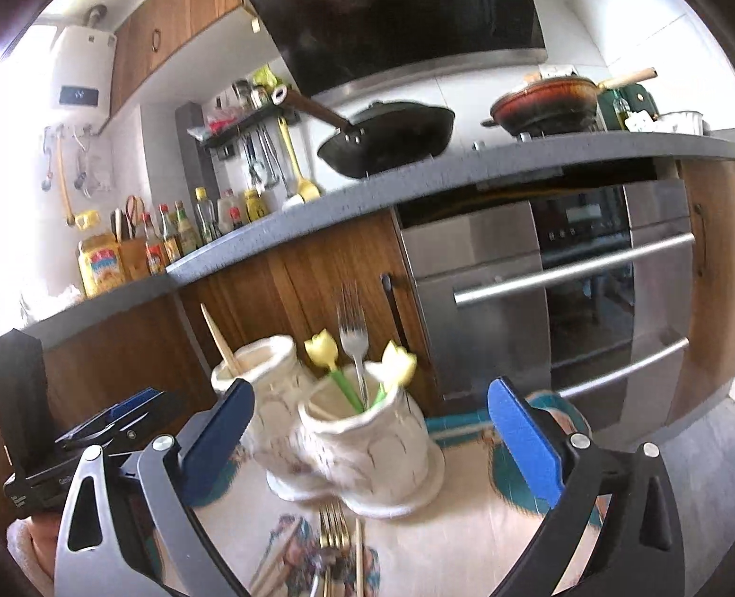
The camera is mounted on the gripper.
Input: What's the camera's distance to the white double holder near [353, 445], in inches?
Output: 6.8 inches.
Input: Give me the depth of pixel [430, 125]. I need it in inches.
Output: 21.3 inches.
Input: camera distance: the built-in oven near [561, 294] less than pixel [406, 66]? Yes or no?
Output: Yes.
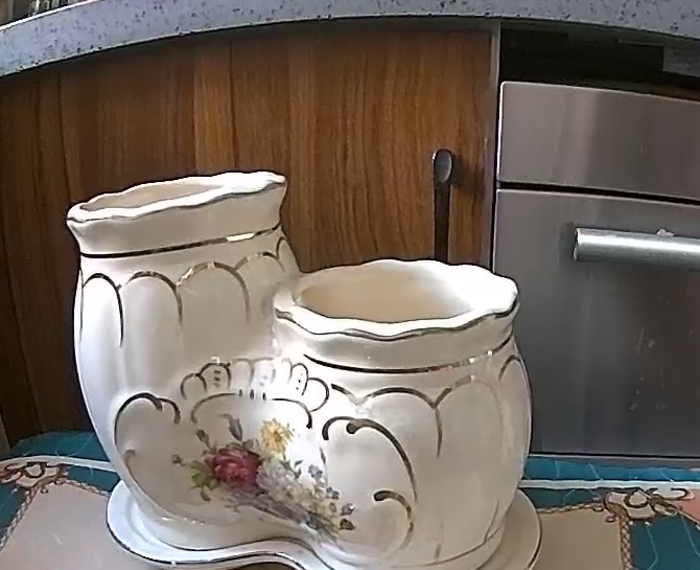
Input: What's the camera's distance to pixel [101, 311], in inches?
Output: 8.1 inches.
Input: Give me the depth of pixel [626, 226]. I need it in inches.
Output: 16.8 inches.
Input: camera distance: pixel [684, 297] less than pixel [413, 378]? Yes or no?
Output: No.
